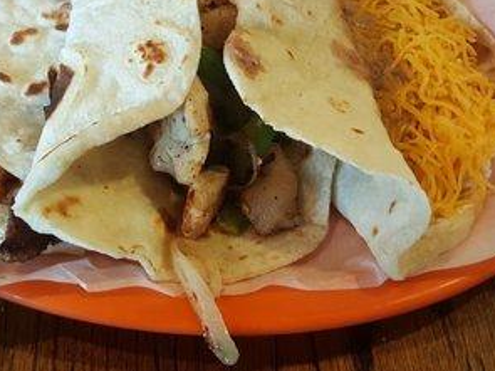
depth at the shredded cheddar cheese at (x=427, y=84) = 47 centimetres
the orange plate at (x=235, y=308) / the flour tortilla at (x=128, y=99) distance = 8 centimetres
